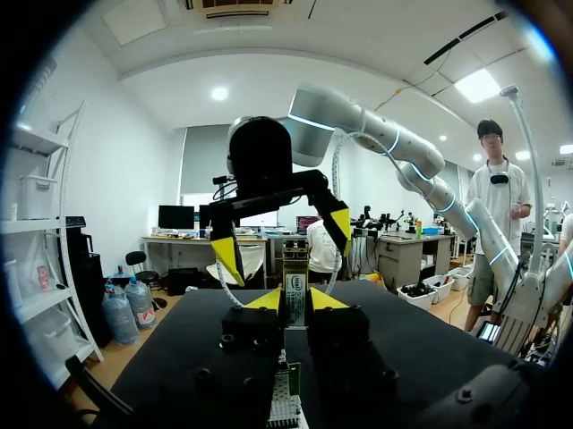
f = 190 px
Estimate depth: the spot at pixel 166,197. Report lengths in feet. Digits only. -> 8.8
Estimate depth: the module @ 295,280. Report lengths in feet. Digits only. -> 0.4
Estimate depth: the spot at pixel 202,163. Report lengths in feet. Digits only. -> 9.2
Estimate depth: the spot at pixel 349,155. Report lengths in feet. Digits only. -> 10.5
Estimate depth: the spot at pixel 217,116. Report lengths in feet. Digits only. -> 8.1
